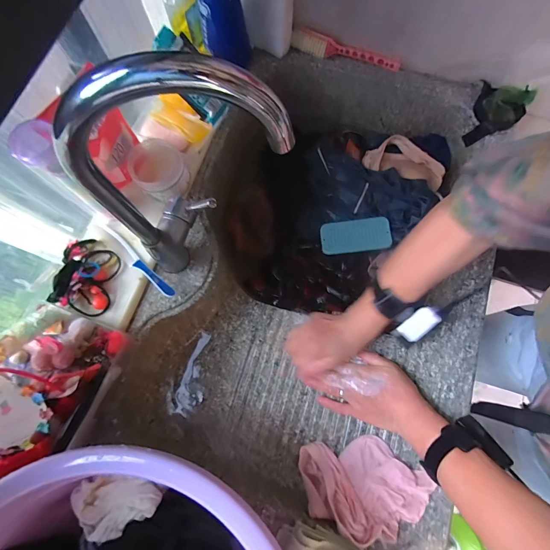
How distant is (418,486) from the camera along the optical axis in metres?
0.428

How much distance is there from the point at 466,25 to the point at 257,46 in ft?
1.215

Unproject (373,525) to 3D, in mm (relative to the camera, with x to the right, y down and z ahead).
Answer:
(133, 339, 424)

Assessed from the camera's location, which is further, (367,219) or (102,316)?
(367,219)

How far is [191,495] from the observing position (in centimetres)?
29.3

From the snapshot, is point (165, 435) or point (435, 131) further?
point (435, 131)

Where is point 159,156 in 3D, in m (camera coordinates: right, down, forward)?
(-0.189, -0.193, 0.511)

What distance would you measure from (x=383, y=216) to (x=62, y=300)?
1.969ft

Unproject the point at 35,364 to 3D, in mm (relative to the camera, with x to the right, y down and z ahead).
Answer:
(-306, 115, 399)

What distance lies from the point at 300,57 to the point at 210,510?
2.440 ft

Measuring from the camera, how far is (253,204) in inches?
28.13

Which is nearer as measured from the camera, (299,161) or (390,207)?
(390,207)

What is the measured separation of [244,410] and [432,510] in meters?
0.302

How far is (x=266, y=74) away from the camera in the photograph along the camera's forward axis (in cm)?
65.4

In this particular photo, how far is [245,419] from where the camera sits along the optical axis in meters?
0.529

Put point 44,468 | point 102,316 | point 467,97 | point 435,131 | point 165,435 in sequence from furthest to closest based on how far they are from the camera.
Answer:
1. point 435,131
2. point 467,97
3. point 165,435
4. point 102,316
5. point 44,468

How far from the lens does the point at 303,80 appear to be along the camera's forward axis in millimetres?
666

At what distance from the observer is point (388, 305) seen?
1.388 feet

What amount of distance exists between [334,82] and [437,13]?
203 mm

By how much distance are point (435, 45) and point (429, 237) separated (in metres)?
0.448

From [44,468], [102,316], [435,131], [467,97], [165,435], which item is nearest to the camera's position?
[44,468]

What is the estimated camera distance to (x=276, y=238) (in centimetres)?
67.5

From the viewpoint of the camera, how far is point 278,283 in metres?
0.642
